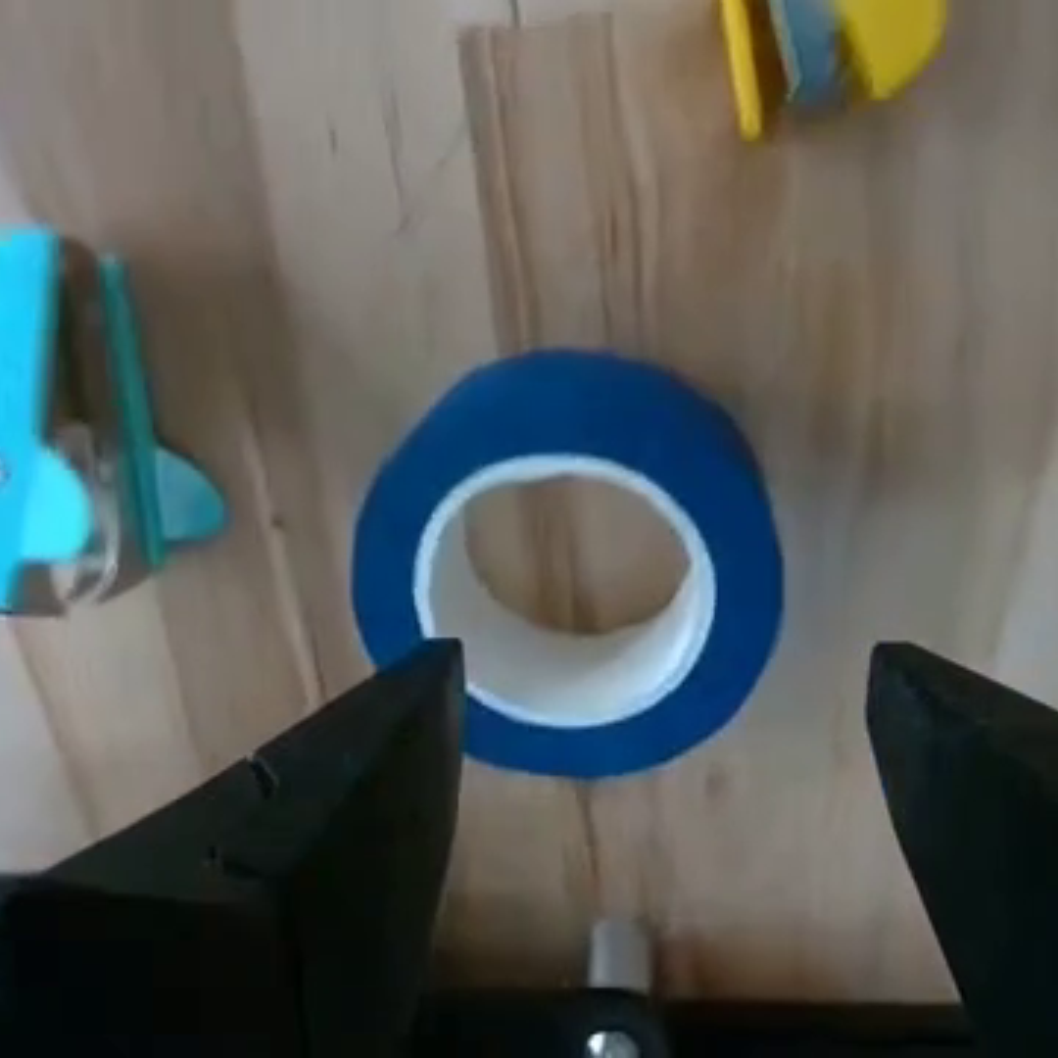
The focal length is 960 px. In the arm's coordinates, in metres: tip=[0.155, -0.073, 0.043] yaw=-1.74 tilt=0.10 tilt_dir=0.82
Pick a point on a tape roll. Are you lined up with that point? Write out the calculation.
Tape roll: pixel (592, 706)
Spot straight below the gripper: (671, 608)
Gap right in the picture ≈ -0.012 m
Gap up in the picture ≈ -0.015 m
Picture right, in the arm's axes = (cos(yaw), sin(yaw)) = (cos(-1.74), sin(-1.74)) = (-0.168, -0.986)
Picture up, in the arm's axes = (-sin(yaw), cos(yaw)) = (0.986, -0.168)
Move = gap right · picture right + gap up · picture up = -0.012 · (-0.168, -0.986) + (-0.015) · (0.986, -0.168) = (-0.013, 0.014) m
New position = tip + move = (0.155, -0.073) + (-0.013, 0.014) = (0.142, -0.059) m
Distance to move = √((-0.013)² + 0.014²) = 0.019 m
Lined up (within 0.02 m)? 0.019 < 0.02, so yes
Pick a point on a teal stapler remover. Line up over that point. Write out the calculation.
Teal stapler remover: pixel (51, 504)
Spot straight below the gripper: (671, 608)
Gap right in the picture ≈ -0.081 m
Gap up in the picture ≈ 0.019 m
Picture right, in the arm's axes = (cos(yaw), sin(yaw)) = (cos(-1.74), sin(-1.74)) = (-0.168, -0.986)
Picture up, in the arm's axes = (-sin(yaw), cos(yaw)) = (0.986, -0.168)
Move = gap right · picture right + gap up · picture up = -0.081 · (-0.168, -0.986) + 0.019 · (0.986, -0.168) = (0.032, 0.077) m
New position = tip + move = (0.155, -0.073) + (0.032, 0.077) = (0.187, 0.004) m
Distance to move = √(0.032² + 0.077²) = 0.083 m
Already lined up (within 0.02 m)? 0.083 ≥ 0.02, so no
